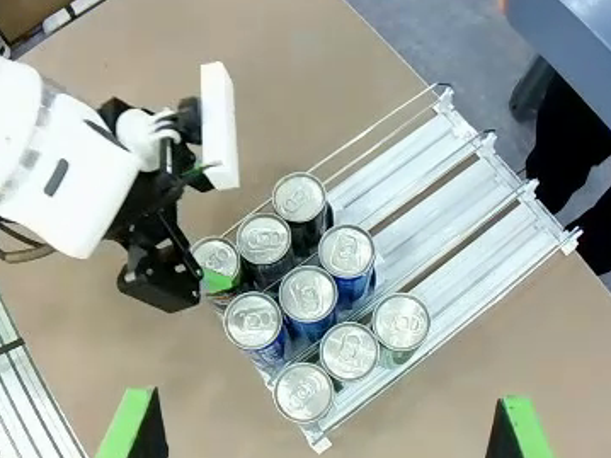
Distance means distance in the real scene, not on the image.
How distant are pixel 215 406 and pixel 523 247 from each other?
39.0 cm

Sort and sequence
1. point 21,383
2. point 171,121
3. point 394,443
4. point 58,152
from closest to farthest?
point 58,152
point 171,121
point 394,443
point 21,383

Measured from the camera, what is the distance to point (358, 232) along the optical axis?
553 mm

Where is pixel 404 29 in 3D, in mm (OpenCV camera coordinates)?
(308, -626, 1838)

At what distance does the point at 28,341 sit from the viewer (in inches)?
26.77

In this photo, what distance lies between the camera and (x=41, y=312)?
0.693 meters

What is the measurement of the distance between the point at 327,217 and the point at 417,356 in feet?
0.588

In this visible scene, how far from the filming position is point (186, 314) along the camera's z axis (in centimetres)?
68.0

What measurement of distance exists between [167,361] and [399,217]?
31.0 cm

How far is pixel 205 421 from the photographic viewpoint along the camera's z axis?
0.638 meters

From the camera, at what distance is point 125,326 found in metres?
0.680

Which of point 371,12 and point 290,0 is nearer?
point 290,0

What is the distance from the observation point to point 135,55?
2.646ft

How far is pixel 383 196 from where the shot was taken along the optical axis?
2.314ft

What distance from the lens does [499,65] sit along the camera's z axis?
1.789 meters

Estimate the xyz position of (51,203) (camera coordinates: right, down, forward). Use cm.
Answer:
(-13.5, -1.4, 30.8)

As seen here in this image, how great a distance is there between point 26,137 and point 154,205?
0.097m

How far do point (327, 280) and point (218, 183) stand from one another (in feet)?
0.724

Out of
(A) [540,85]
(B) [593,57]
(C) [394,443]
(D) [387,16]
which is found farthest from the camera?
(D) [387,16]

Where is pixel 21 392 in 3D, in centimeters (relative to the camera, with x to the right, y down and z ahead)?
(-40.8, 23.3, 79.2)

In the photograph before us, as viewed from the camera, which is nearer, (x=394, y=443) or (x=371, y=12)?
(x=394, y=443)

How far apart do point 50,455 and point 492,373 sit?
0.595 metres

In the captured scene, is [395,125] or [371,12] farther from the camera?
[371,12]
